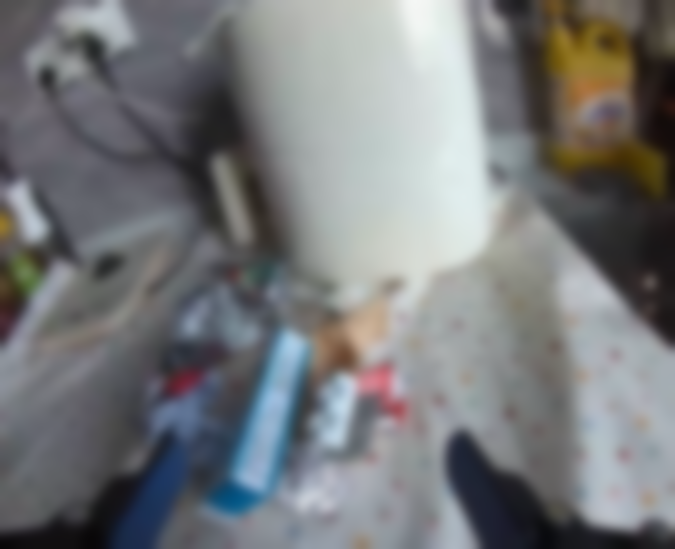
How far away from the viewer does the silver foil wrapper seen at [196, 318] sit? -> The depth is 29.7 centimeters.
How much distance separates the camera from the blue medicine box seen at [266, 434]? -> Looks like 17.4 centimeters.
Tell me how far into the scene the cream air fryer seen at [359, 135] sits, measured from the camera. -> I'd estimate 27.0 centimeters.
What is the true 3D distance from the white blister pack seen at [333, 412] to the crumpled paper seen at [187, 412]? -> Just about 9.6 centimeters.
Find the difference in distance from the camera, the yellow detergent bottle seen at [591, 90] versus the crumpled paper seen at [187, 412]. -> It's 18.9 centimeters deeper.
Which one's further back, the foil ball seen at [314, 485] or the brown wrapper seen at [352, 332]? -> Looks like the brown wrapper.
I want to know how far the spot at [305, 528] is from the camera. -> It's about 18.0 centimeters away.
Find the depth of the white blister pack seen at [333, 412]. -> Approximately 18.1 centimeters.
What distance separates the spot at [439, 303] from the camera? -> Roughly 31.2 centimeters.
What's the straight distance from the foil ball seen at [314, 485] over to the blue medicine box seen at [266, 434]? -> Close to 3.7 centimeters.
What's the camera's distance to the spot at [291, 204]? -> 31.4 centimeters from the camera.
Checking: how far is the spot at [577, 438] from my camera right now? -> Approximately 17.2 centimeters.
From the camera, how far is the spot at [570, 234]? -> Maybe 41.8 centimeters.
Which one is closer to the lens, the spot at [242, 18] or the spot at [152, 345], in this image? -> The spot at [242, 18], it seems.
